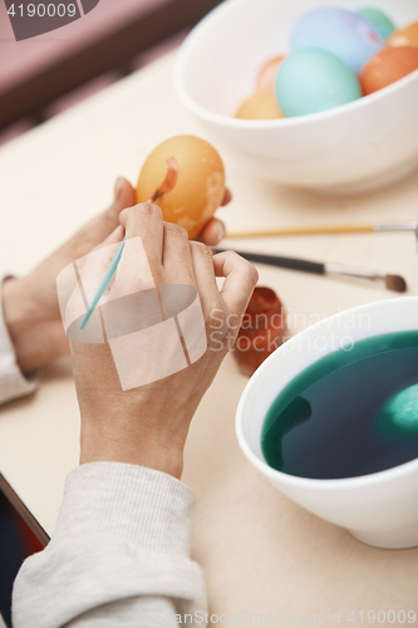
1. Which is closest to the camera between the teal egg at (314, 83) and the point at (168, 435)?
point at (168, 435)
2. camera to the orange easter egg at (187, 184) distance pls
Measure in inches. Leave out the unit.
19.5
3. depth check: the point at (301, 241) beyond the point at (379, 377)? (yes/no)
yes
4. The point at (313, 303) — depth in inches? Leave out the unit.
19.7
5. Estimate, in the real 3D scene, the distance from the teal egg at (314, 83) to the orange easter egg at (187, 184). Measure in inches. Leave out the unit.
3.7
